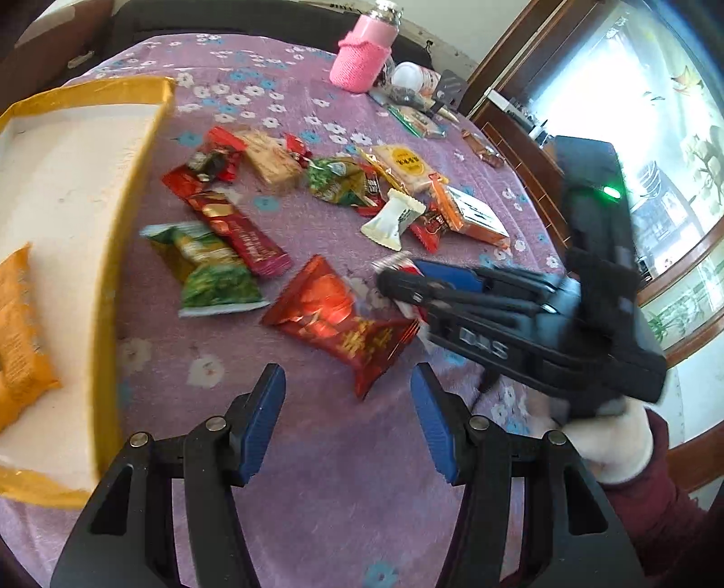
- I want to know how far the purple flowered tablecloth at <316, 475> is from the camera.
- Depth: 11.5 centimeters.
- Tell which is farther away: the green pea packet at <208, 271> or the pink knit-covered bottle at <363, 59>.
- The pink knit-covered bottle, by depth.
